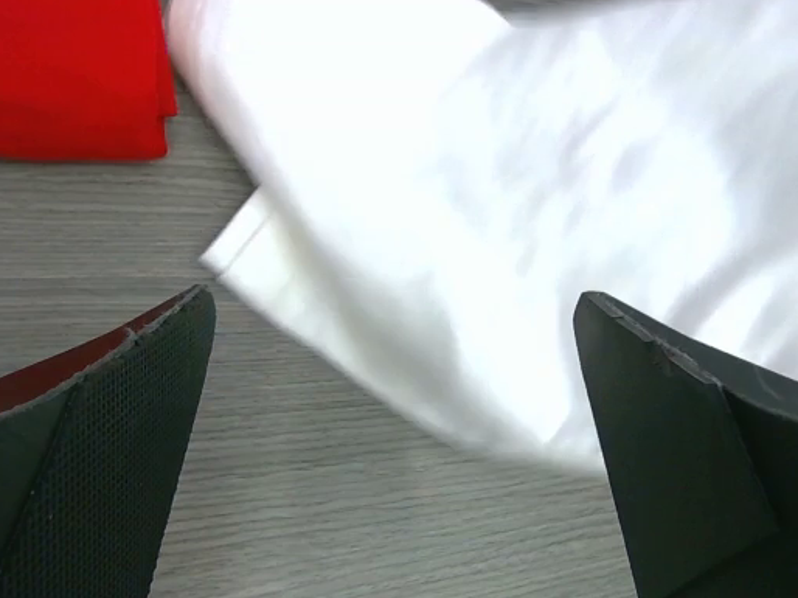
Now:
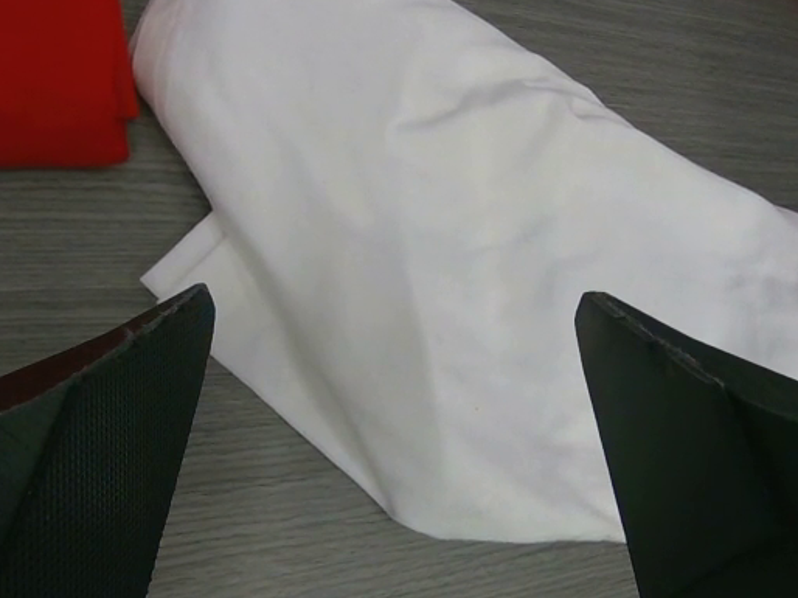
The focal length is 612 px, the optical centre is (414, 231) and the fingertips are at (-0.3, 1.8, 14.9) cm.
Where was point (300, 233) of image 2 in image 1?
[340, 210]
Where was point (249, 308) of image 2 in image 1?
[301, 278]
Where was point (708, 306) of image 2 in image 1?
[744, 278]
